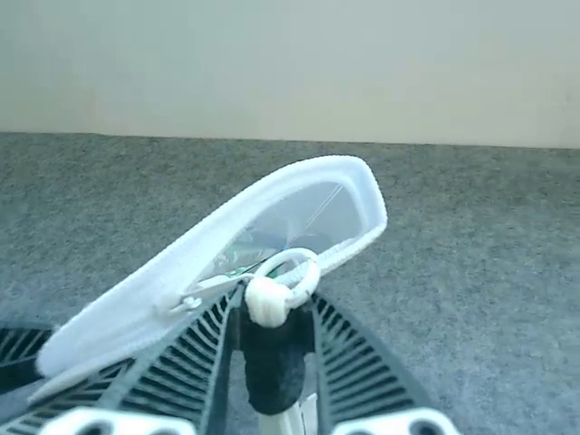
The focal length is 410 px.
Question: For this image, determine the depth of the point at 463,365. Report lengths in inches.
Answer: 11.3 inches

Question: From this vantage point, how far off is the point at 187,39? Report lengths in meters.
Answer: 0.425 meters

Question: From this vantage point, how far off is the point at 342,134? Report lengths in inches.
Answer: 19.2 inches

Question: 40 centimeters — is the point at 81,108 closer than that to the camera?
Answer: No

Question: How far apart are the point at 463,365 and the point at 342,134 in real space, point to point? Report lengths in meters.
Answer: 0.292 meters

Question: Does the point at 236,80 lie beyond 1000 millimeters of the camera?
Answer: No

